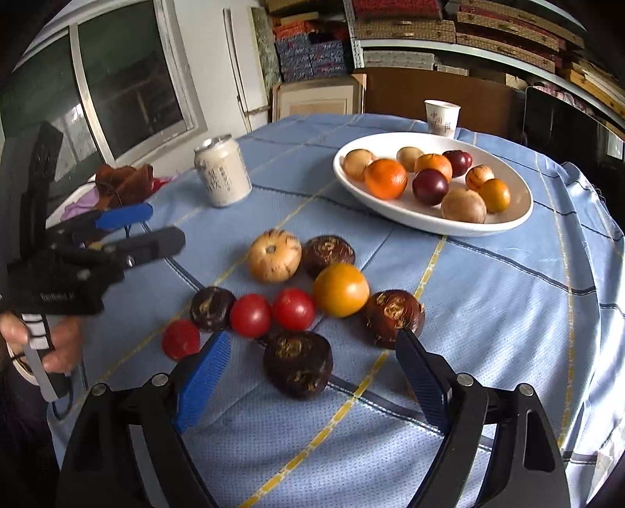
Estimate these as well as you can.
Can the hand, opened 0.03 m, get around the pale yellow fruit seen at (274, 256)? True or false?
False.
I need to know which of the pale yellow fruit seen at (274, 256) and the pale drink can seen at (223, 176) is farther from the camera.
pale drink can
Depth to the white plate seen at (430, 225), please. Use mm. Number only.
183
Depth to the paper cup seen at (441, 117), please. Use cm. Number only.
34.2
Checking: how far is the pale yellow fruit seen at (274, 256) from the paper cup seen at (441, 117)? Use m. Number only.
0.415
